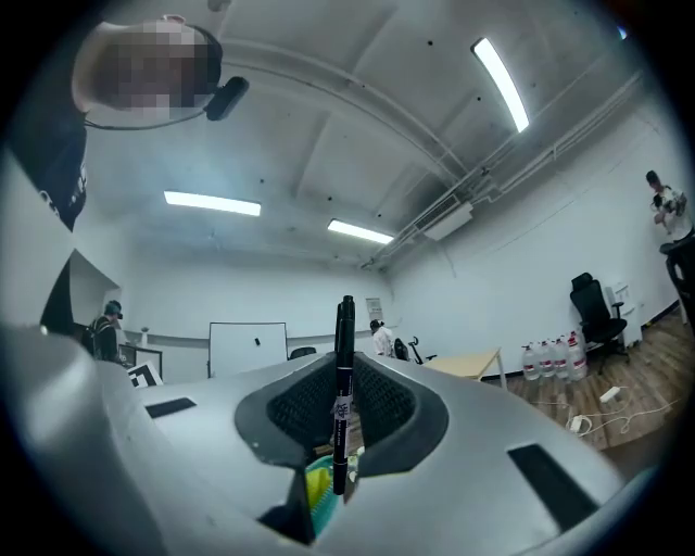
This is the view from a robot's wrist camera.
Prompt: dist the pen at pixel x=343, y=380 to the spot at x=320, y=332, in m?
Response: 3.20 m

Prompt: hey which is further back, the spot at x=485, y=354 or the pen at pixel x=343, y=380
Response: The spot at x=485, y=354

Prompt: Looking at this photo, what's the depth of the spot at x=234, y=346, in m?
Response: 2.10 m

Prompt: Compute the depth of the spot at x=308, y=317 in camera coordinates. (in m)
Response: 3.08 m

